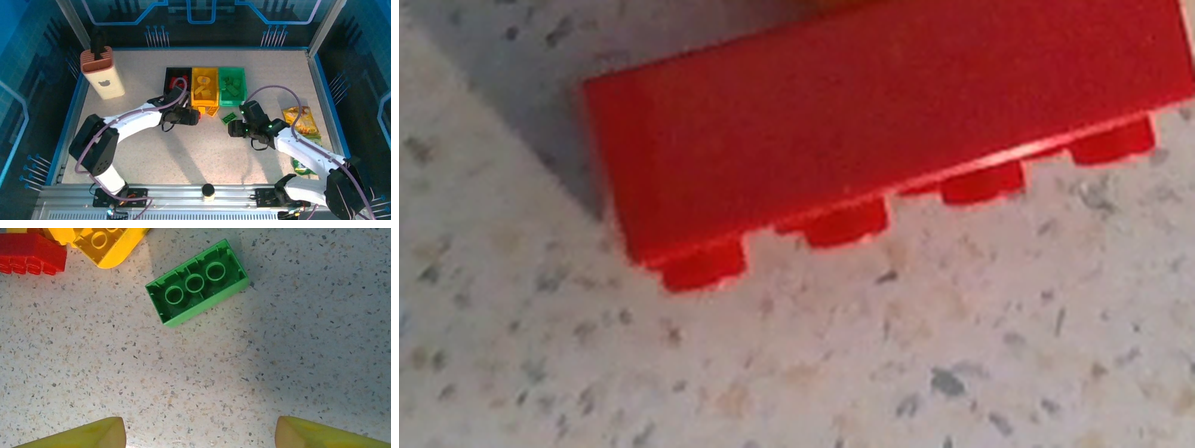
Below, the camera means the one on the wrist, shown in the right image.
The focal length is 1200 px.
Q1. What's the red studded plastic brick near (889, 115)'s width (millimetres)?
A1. I'd put it at 20 millimetres.

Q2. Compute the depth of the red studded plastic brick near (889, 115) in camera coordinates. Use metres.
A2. It's about 0.120 metres away.

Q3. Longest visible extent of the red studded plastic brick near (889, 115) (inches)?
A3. Roughly 2.5 inches.

